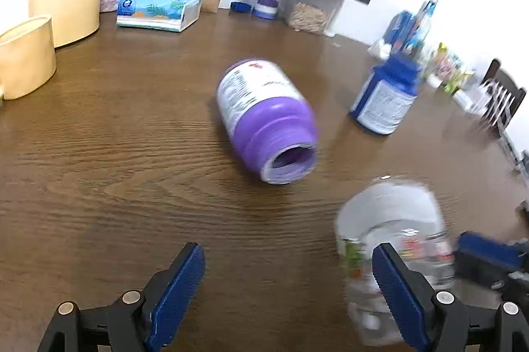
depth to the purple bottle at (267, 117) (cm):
16.2
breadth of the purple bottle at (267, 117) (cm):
6.2
